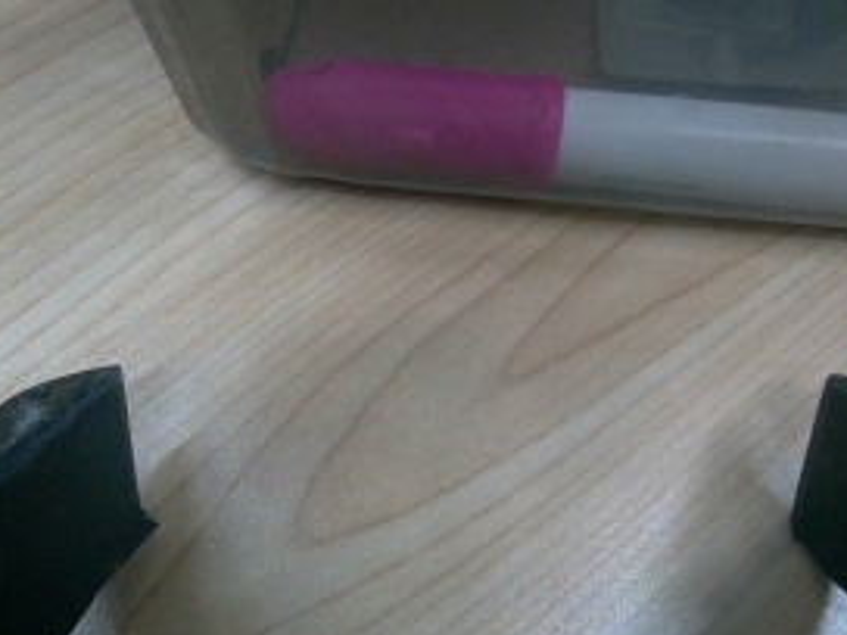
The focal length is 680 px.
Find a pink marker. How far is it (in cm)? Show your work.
Pixel: (365, 119)
Edges: (659, 198), (668, 99)
Size in the image = sqrt((668 - 659)^2 + (198 - 99)^2) = 99 px
Physical size ≈ 1.5 cm
Distance = focal length * physical size / size in the image = 680 * 1.5 / 99 = 10.3 cm
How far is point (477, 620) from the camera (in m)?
0.093
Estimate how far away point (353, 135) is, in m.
0.107
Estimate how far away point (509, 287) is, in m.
0.115
